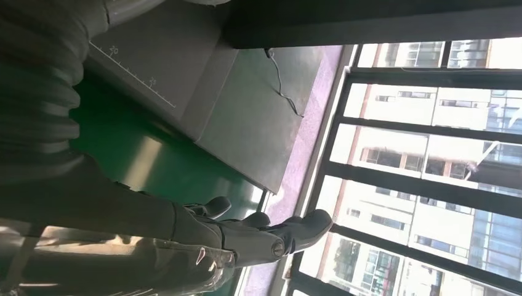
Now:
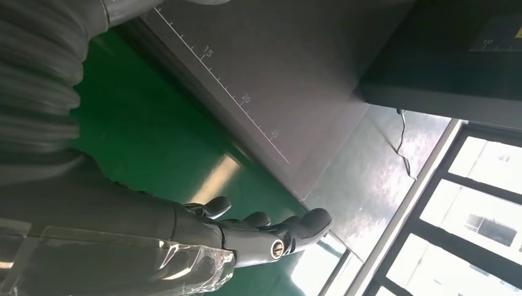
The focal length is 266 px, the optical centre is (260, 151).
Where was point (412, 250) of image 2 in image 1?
[331, 189]
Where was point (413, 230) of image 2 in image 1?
[327, 172]
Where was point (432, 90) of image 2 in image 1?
[274, 27]
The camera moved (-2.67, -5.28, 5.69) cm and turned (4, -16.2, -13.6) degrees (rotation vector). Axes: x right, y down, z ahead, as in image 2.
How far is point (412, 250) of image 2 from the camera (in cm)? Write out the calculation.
Match in image 1: (331, 189)
Lens distortion: small
With the camera's turn undone = (331, 189) rotated by (-4, 16.2, 13.6) degrees = (406, 242)
Shift in y = 242 - 250 = -8 px, too small to triangulate
Depth ≈ 179.3 cm
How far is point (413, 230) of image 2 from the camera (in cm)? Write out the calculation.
Match in image 1: (327, 172)
Lens distortion: small
With the camera's turn undone = (327, 172) rotated by (-4, 16.2, 13.6) degrees = (406, 221)
Shift in y = 221 - 230 = -9 px, too small to triangulate
Depth ≈ 183.9 cm
